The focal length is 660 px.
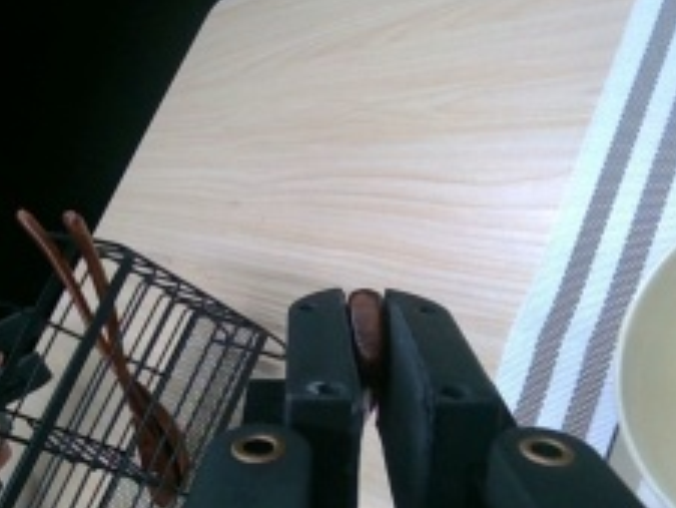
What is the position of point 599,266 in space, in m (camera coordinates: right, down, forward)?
(0.118, 0.006, 0.305)

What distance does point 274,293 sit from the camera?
0.441 m

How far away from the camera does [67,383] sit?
1.003ft

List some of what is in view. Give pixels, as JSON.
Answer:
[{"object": "spoon handle", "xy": [368, 314]}]

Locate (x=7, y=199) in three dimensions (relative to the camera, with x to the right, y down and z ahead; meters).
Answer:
(-0.607, -0.100, 1.168)

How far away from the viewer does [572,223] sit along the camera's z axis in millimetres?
324

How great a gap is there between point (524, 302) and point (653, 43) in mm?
150

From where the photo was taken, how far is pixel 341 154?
0.467 metres

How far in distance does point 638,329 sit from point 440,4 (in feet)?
1.092

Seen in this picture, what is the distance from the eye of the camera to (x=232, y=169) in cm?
55.3

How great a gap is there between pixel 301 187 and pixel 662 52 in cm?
23.8

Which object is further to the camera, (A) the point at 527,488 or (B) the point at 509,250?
(B) the point at 509,250

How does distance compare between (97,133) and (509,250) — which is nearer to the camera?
(509,250)

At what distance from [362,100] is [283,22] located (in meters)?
0.186

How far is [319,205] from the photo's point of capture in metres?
0.455

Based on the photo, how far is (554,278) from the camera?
12.45 inches

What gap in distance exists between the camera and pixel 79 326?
0.599 meters

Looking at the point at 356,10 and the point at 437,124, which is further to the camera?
the point at 356,10
